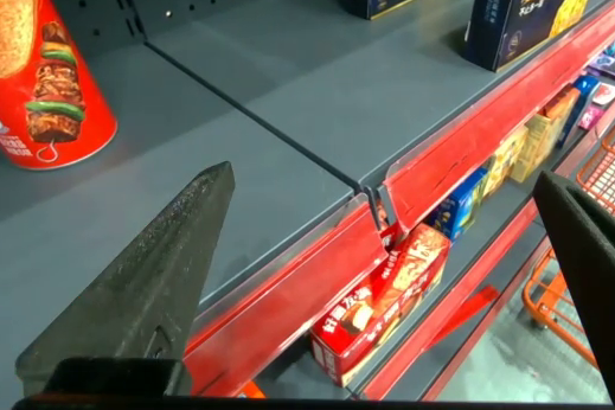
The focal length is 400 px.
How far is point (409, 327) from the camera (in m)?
0.64
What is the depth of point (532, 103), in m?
0.36
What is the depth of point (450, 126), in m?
0.27
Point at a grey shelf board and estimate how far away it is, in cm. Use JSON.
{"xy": [354, 83], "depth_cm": 31.9}
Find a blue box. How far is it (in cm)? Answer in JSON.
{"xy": [452, 218], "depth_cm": 66.3}
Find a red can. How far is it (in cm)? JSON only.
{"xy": [40, 108], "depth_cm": 22.8}
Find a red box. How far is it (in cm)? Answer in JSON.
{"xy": [357, 326], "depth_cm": 50.6}
